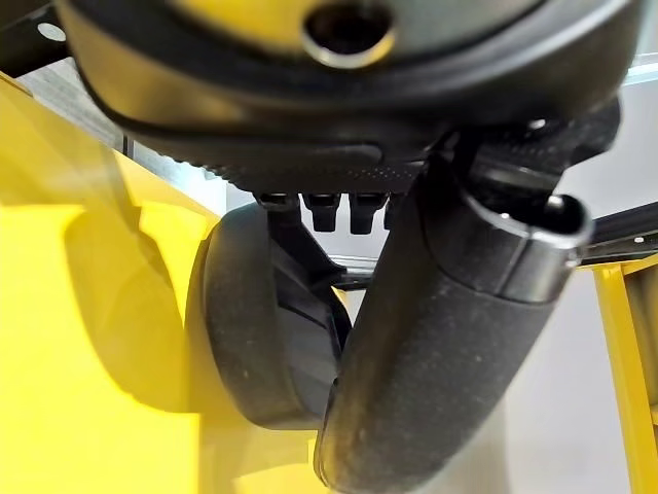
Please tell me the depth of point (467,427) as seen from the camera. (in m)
Roughly 0.065 m from the viewpoint.
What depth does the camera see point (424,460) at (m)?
0.071 m from the camera.
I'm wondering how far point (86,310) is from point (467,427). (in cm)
Roughly 12.8 cm.
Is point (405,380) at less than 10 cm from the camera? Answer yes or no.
yes
